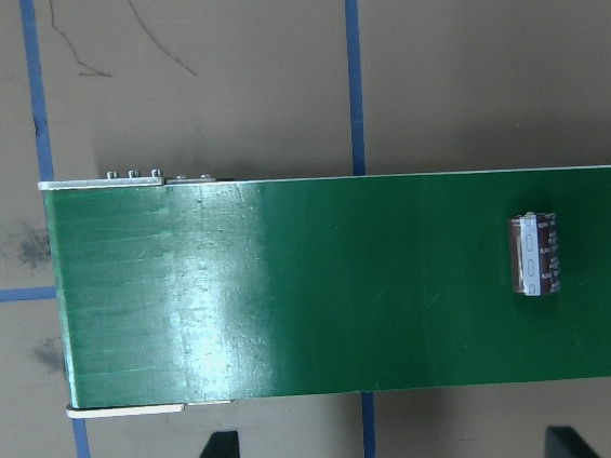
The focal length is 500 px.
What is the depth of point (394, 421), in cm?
43.3
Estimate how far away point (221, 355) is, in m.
0.346
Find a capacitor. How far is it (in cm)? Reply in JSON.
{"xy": [534, 259], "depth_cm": 33.4}
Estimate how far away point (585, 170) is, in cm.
34.4
